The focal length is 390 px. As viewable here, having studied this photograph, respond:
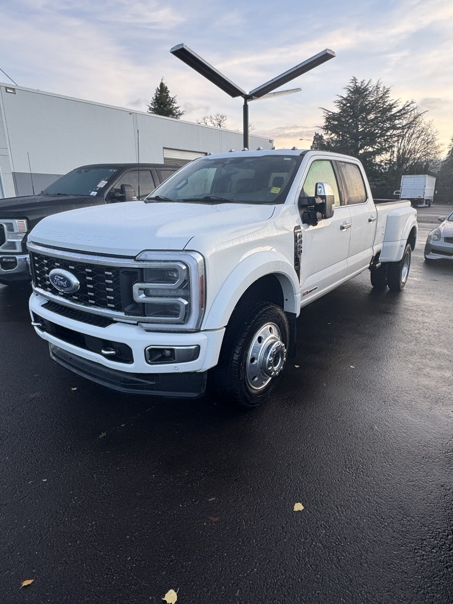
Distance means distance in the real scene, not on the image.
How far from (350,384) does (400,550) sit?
174cm

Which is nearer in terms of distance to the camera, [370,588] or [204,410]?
[370,588]

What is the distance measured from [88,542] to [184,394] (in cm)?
94

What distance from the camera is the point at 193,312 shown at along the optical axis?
2367 millimetres

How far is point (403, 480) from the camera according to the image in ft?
7.82

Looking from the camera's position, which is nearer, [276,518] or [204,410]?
[276,518]

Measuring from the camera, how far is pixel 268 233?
2996mm

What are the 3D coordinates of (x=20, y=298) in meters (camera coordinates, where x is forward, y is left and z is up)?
(6.22, 3.28, 0.05)

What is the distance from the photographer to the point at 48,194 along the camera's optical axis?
21.9ft

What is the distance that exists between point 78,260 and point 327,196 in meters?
2.12

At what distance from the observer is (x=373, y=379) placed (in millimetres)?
3656

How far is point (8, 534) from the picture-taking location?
6.61 feet

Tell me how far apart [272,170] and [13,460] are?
10.5 feet

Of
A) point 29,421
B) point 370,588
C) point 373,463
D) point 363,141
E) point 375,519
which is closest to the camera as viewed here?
point 370,588

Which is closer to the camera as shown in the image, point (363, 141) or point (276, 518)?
point (276, 518)

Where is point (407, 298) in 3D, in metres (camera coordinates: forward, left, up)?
(6.43, -2.98, 0.06)

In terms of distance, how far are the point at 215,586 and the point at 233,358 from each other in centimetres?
134

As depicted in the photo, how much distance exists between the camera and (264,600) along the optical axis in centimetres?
168

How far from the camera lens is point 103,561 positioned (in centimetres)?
186

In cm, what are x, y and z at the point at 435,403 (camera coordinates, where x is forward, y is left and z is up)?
(328, -176, -85)

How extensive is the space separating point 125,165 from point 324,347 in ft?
15.3

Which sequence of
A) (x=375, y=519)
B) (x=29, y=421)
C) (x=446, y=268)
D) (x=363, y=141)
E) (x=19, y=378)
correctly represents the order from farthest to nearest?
(x=363, y=141) > (x=446, y=268) > (x=19, y=378) > (x=29, y=421) > (x=375, y=519)

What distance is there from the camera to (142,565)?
185 cm
